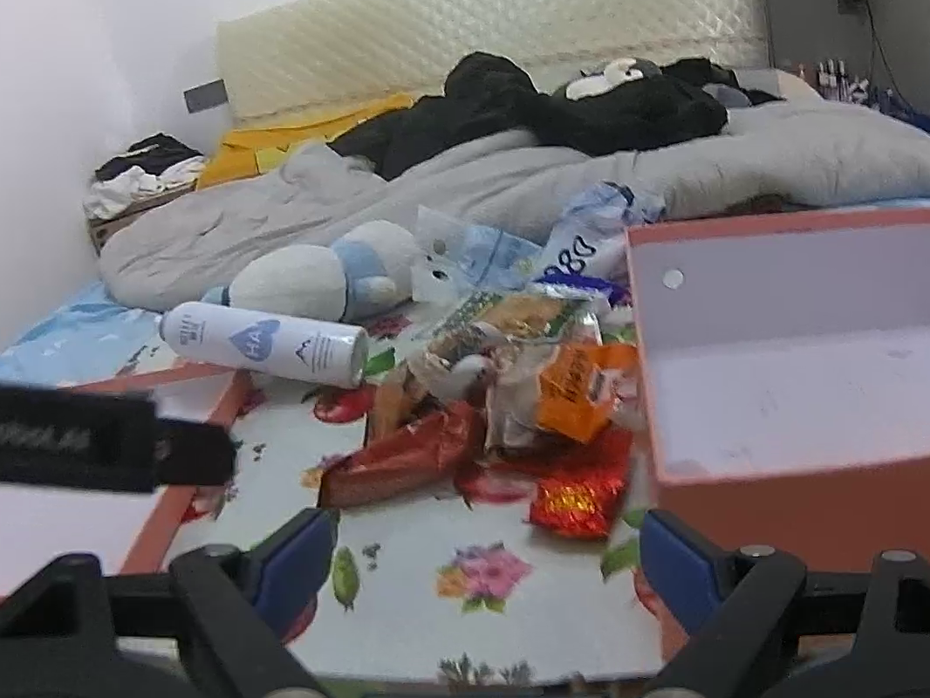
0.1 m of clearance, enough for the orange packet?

yes

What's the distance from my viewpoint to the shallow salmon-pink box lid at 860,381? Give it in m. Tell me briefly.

0.467 m.

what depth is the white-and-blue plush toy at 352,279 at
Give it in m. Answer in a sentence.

Its depth is about 0.682 m.

